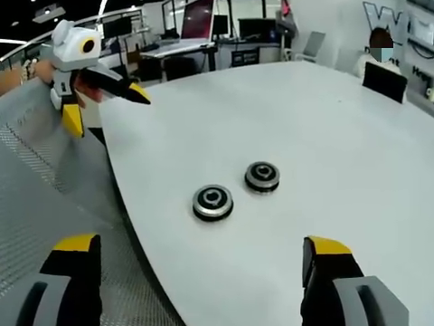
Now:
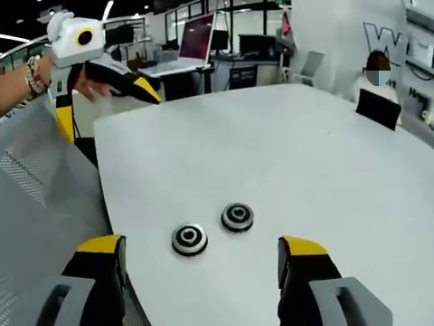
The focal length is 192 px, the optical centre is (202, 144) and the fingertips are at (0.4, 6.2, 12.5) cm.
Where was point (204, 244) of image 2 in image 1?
[230, 206]
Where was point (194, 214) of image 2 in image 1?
[214, 176]
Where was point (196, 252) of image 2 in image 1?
[221, 216]
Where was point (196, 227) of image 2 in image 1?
[220, 188]
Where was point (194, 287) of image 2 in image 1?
[221, 256]
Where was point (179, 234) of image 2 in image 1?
[201, 196]
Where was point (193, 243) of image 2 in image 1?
[218, 205]
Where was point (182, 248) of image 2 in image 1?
[205, 212]
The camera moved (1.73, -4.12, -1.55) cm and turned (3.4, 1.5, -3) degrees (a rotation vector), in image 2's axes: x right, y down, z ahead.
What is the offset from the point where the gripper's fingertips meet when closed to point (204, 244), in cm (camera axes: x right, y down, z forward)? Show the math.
Match in image 1: (230, 206)
Lens distortion: too large to triangulate
Depth ≈ 20.8 cm
Right of the camera ≈ 0.3 cm
Down from the camera ≈ 12.0 cm
From the fingertips = (right, down, depth) − fingertips = (0.3, 12.0, 20.8) − (0.4, 6.2, 12.5) = (-0.1, 5.8, 8.3) cm
Would closing now pinch that exact spot? no
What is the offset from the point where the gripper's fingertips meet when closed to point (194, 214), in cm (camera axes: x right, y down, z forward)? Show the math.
Match in image 1: (214, 176)
Lens distortion: too large to triangulate
Depth ≈ 26.4 cm
Right of the camera ≈ -1.1 cm
Down from the camera ≈ 10.1 cm
From the fingertips = (right, down, depth) − fingertips = (-1.1, 10.1, 26.4) − (0.4, 6.2, 12.5) = (-1.5, 3.9, 13.9) cm
Would closing now pinch that exact spot? no
